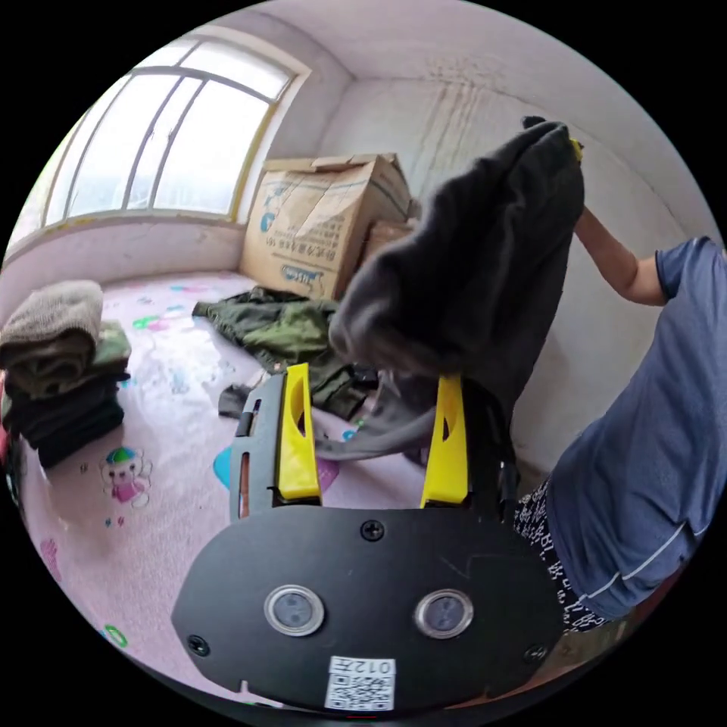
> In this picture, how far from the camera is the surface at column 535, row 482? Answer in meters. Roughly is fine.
~1.5 metres
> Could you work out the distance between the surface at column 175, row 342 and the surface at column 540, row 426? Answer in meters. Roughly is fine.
~2.8 metres
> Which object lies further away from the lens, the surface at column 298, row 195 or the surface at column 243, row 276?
The surface at column 243, row 276
